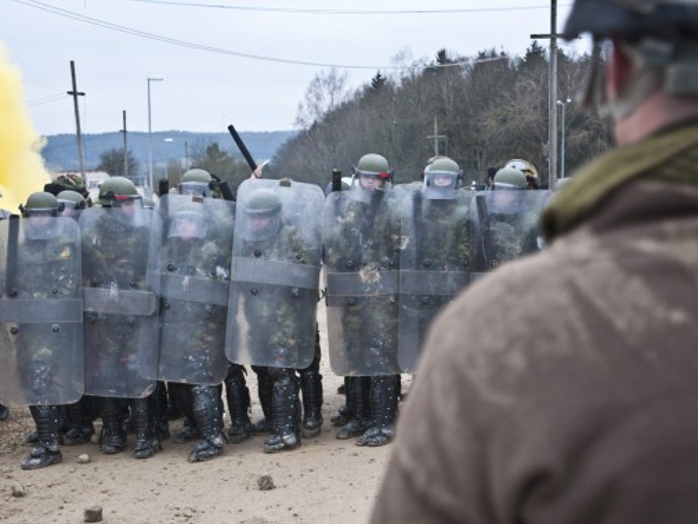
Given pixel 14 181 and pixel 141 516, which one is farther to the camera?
pixel 14 181

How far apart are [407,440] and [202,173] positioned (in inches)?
314

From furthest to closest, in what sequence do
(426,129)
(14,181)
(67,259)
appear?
(426,129) > (14,181) > (67,259)

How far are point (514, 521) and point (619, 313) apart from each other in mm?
263

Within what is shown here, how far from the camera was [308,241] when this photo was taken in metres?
8.07

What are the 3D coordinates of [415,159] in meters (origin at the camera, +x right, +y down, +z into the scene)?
(2.93, -4.51, 47.56)

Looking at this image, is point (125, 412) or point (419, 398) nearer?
point (419, 398)

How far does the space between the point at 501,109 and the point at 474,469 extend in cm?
4789

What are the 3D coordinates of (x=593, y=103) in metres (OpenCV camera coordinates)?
(0.33, -0.21, 1.46)

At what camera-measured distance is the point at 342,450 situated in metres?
8.15

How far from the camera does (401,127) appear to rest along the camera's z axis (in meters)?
50.6

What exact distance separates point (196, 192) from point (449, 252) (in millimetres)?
2070

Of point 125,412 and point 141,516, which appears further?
point 125,412

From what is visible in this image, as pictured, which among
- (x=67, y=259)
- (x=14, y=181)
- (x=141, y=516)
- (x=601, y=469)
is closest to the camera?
(x=601, y=469)

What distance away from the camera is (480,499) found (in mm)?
1230

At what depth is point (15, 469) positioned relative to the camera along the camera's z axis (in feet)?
26.7

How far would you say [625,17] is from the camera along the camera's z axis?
1244 mm

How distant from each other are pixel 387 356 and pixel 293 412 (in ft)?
2.78

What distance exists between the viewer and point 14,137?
87.5 ft

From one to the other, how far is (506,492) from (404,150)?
48.4 metres

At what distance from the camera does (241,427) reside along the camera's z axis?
8.68 meters

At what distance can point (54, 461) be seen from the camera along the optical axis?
823cm

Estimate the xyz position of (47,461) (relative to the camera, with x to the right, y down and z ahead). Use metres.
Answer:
(-2.31, 1.53, 8.17)
